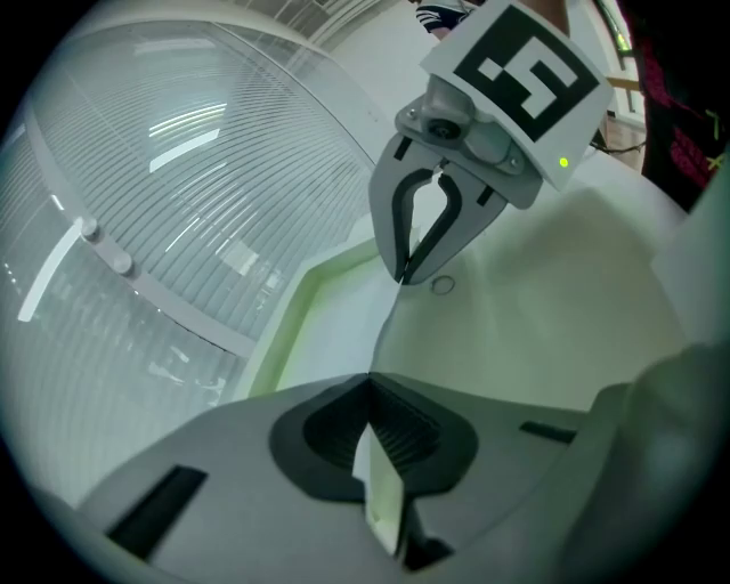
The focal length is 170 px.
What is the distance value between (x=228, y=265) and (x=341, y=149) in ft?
2.56

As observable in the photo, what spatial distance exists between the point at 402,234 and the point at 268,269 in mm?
329

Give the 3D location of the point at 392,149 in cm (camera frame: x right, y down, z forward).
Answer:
(1.8, -9.6, 9.9)

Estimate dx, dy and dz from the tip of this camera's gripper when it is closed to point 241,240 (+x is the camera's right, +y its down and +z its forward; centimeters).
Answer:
(-28.0, -16.0, 20.9)

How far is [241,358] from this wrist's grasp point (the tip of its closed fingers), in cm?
29.1

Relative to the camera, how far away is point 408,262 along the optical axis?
0.15 meters

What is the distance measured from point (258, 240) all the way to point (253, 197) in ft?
0.40

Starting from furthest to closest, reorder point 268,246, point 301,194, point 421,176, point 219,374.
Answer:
point 301,194 → point 268,246 → point 219,374 → point 421,176

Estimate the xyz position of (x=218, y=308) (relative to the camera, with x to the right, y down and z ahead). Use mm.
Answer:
(-274, 36, 260)

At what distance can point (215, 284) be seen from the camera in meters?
0.27

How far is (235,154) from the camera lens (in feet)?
1.06

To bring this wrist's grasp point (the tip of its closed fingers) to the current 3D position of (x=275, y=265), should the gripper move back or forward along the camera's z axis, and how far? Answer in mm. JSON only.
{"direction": "forward", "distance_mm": 260}

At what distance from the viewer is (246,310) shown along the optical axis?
0.30m

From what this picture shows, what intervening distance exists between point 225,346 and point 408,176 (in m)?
0.35

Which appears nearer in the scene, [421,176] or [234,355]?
[421,176]

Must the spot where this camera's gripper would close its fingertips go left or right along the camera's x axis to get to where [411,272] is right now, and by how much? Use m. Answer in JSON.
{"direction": "right", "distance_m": 0.032}

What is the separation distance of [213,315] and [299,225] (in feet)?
1.02

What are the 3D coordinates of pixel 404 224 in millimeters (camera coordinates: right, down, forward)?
(32, -55, 139)

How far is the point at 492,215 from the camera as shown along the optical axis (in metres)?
0.10

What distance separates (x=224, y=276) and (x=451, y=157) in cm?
38.8

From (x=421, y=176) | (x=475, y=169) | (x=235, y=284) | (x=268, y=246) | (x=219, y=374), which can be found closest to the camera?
(x=475, y=169)

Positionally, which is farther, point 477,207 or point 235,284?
point 235,284

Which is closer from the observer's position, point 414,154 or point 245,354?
point 414,154

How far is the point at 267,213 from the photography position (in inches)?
14.87

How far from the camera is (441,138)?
0.245 feet

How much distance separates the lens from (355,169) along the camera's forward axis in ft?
2.46

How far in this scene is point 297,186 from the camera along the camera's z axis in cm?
46.4
